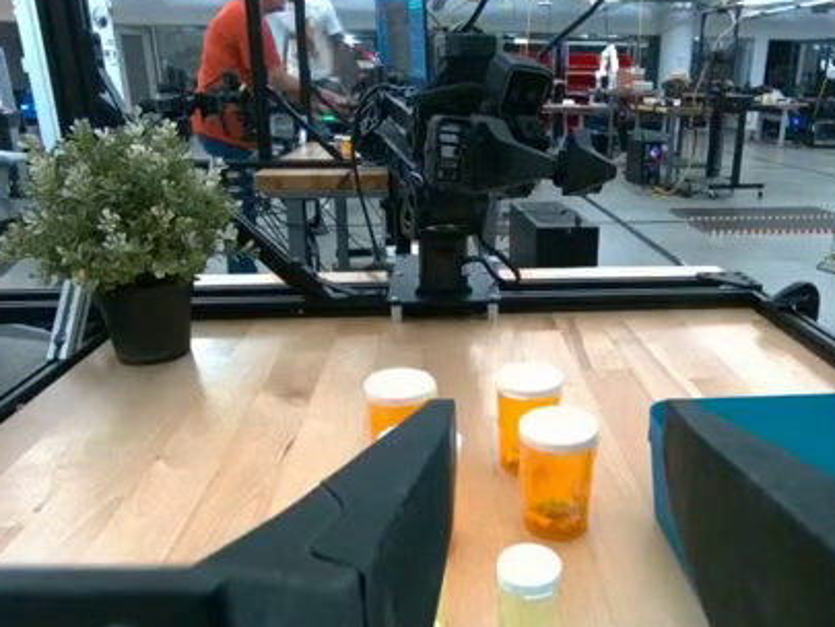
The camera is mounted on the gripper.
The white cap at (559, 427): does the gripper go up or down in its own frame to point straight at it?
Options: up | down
down

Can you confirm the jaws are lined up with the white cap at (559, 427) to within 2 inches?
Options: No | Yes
No

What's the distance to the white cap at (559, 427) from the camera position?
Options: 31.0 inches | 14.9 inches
14.9 inches

